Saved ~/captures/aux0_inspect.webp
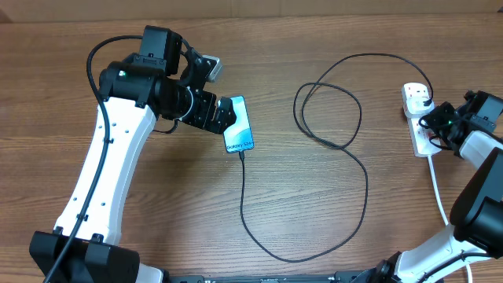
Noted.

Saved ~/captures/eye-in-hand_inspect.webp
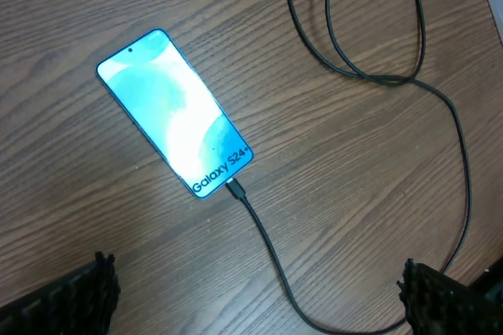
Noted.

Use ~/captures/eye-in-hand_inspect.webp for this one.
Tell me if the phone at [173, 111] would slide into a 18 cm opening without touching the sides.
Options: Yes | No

Yes

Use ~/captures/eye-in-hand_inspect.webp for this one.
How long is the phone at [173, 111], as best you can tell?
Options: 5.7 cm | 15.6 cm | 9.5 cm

15.6 cm

